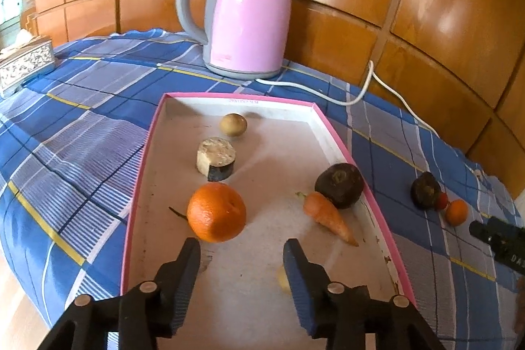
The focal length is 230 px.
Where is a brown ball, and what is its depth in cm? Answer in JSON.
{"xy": [232, 124], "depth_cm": 22.6}
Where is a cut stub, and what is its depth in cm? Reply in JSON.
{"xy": [215, 159], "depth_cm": 18.5}
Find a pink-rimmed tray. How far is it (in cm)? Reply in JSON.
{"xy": [372, 199], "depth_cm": 17.4}
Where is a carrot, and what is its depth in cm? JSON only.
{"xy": [328, 218], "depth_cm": 16.9}
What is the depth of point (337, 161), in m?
0.222
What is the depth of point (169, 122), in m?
0.241
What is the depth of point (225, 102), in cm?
25.4
